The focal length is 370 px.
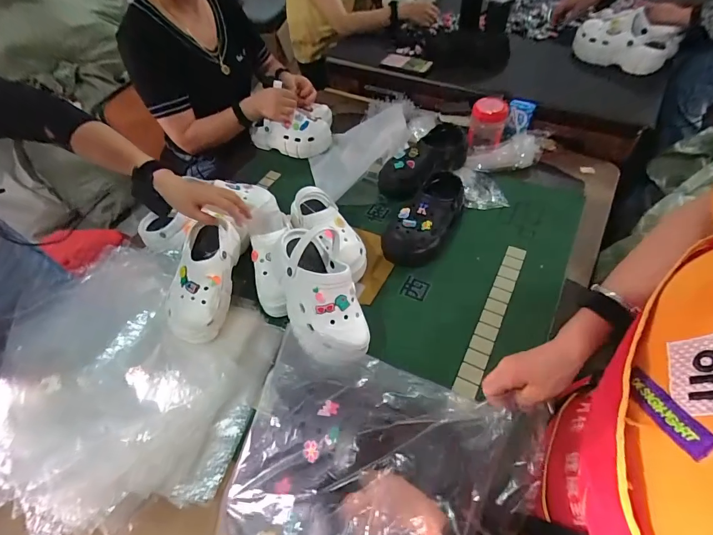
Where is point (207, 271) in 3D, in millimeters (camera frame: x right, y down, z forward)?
(-269, 7, 668)

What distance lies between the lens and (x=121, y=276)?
79.7 centimetres

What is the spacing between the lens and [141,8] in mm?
966

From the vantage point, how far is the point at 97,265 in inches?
33.01

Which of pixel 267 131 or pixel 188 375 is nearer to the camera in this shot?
pixel 188 375

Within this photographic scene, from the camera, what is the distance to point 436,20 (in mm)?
1380

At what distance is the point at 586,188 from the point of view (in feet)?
3.228

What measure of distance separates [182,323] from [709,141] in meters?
1.617

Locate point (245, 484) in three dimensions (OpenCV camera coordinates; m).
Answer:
(-0.140, 0.273, 0.462)

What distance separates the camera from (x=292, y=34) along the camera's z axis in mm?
1712

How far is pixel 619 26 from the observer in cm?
112.2

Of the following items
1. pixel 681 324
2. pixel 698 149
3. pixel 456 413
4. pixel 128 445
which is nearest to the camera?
pixel 681 324

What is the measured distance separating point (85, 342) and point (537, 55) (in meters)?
1.501

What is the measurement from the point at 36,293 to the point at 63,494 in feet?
1.490

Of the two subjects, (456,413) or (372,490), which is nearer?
(372,490)

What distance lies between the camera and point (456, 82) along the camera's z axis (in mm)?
1234

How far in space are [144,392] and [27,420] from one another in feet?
0.626

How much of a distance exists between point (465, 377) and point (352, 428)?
0.968 feet

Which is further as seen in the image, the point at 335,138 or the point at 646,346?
the point at 335,138

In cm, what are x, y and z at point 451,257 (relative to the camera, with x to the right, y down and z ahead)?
(20.9, -2.3, 81.6)

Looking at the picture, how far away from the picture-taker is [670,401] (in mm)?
198

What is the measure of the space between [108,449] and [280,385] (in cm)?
29.5

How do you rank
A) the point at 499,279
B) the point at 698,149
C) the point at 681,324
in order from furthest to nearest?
the point at 698,149
the point at 499,279
the point at 681,324
